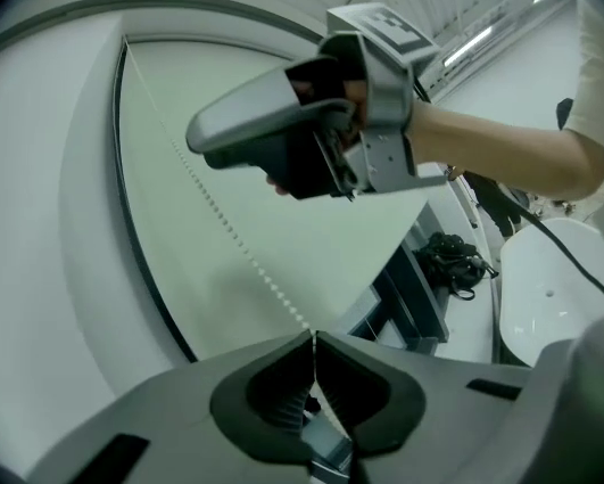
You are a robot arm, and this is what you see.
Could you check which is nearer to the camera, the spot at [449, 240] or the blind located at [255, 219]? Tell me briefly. The blind located at [255, 219] is nearer the lens.
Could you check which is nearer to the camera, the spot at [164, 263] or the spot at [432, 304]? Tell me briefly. The spot at [164, 263] is nearer the lens.
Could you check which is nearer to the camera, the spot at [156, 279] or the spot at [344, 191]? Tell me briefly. The spot at [344, 191] is nearer the lens.
